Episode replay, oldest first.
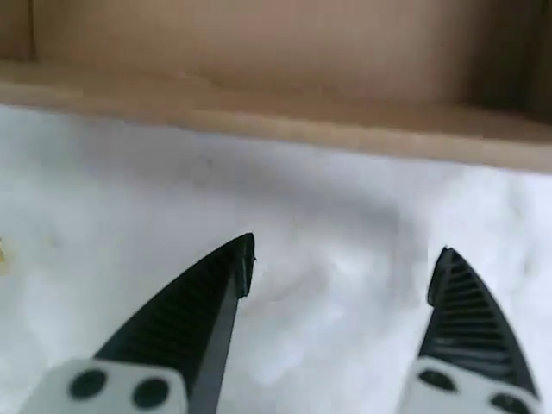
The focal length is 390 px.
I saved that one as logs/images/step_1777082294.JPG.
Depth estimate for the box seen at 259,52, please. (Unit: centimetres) About 13.6 cm from the camera.
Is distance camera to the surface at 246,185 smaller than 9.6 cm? no
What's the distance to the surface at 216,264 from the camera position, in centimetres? The camera is 11.9 cm from the surface at 216,264.
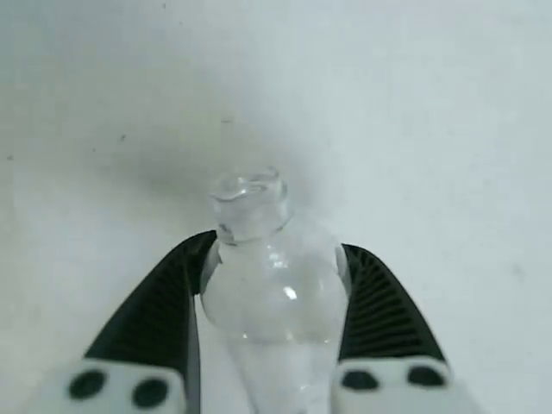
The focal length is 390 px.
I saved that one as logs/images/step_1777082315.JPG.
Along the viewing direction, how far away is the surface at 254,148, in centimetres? It's about 13.6 cm away.
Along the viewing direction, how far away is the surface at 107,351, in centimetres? Estimated at 8.3 cm.
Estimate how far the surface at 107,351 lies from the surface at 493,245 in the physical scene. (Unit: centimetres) They're about 13.3 cm apart.
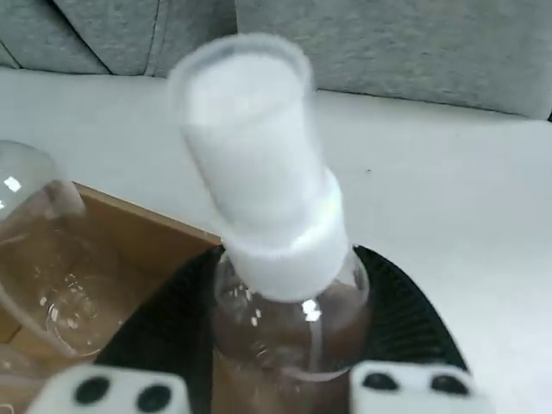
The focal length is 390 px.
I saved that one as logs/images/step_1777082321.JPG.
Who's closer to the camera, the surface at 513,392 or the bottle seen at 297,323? Going with the bottle seen at 297,323.
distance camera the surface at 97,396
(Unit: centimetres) 6.8 cm from the camera.
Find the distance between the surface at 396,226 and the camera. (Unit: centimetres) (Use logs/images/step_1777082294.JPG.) Roughly 14.2 cm.
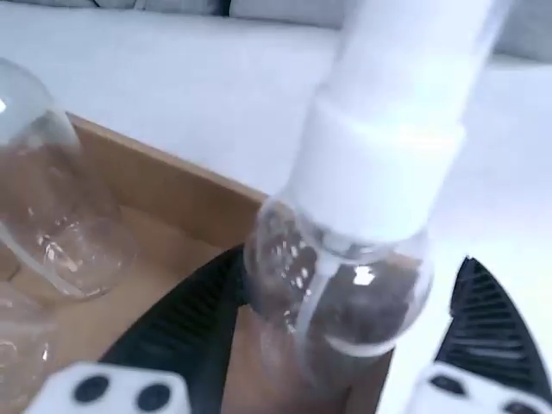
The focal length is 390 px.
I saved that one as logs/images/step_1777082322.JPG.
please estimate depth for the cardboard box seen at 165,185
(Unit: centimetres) Somewhere near 18.7 cm.
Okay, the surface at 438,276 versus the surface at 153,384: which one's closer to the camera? The nearer one is the surface at 153,384.
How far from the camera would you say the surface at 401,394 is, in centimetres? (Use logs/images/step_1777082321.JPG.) Roughly 6.9 cm.
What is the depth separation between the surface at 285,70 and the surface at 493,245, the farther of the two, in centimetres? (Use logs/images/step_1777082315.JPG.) The gap is 2.1 cm.
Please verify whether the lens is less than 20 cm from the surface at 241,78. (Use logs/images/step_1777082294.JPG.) yes
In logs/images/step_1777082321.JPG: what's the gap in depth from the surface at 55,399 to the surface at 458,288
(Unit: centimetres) The surface at 458,288 is 12.6 cm farther back.
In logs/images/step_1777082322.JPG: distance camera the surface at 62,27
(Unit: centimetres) About 31.3 cm from the camera.
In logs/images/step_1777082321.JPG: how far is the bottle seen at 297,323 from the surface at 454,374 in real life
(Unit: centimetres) Somewhere around 3.4 cm.
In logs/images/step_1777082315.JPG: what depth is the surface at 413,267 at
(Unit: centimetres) Roughly 15.2 cm from the viewpoint.
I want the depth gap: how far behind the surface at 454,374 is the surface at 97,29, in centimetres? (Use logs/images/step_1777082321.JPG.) Estimated 23.7 cm.
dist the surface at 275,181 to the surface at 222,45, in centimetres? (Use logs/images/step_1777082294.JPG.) The distance is about 5.1 cm.
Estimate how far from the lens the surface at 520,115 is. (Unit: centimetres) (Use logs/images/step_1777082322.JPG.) Its depth is about 28.2 cm.
